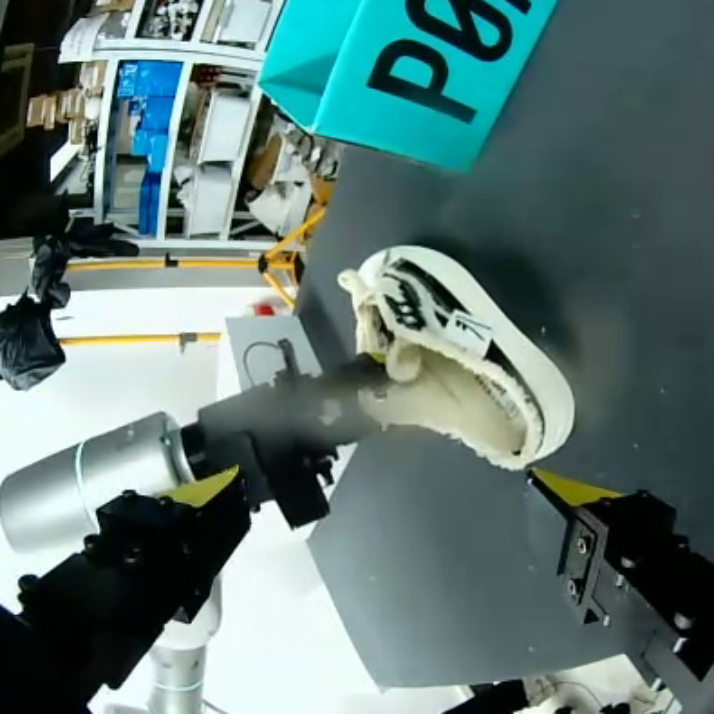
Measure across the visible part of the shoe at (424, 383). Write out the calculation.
Physical size: about 12.1 cm
Opposite edges: (382, 423), (501, 312)
Size in pixels = sqrt((501 - 382)^2 + (423 - 312)^2) = 163 px
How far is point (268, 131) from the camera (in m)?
2.188
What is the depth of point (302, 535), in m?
0.708
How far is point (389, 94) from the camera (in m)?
0.238
